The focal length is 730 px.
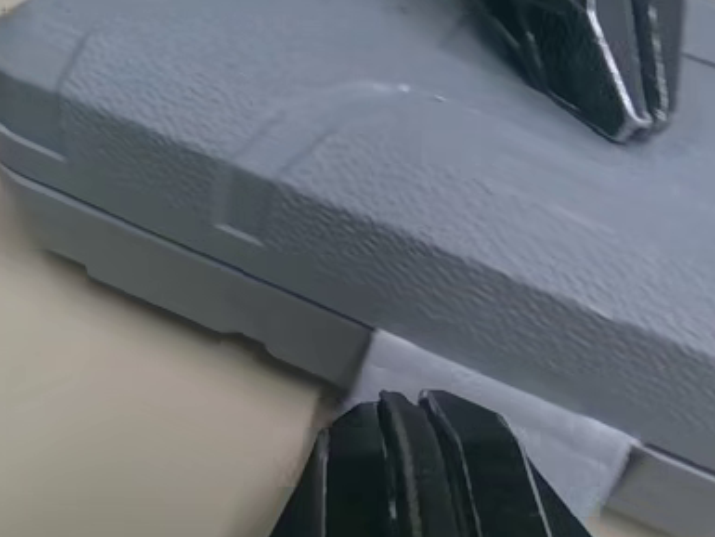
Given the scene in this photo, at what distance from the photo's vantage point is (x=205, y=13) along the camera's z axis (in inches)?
4.59

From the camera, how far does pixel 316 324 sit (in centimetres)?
10.6

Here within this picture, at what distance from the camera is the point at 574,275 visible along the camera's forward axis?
8.9 cm

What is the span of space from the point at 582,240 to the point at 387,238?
0.081ft

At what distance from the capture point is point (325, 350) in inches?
4.30

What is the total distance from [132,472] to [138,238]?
0.035 m

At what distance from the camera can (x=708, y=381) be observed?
0.084 meters

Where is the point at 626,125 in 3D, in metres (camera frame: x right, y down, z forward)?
(0.039, -0.021, 0.106)

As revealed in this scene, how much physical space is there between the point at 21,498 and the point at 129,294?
40mm

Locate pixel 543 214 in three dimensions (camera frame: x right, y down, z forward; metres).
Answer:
(0.024, -0.007, 0.095)

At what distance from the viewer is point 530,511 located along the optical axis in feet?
0.212

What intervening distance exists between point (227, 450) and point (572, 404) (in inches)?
1.96

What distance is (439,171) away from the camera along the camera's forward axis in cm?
9.8

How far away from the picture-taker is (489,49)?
0.123 meters

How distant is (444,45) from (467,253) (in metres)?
0.047

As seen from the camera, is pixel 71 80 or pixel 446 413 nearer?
pixel 446 413

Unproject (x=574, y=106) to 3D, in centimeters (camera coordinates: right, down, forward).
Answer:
(3.3, -2.4, 11.2)

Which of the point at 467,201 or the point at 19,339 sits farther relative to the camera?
the point at 19,339

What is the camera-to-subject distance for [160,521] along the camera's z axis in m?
0.097

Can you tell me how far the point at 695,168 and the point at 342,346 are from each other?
0.058m
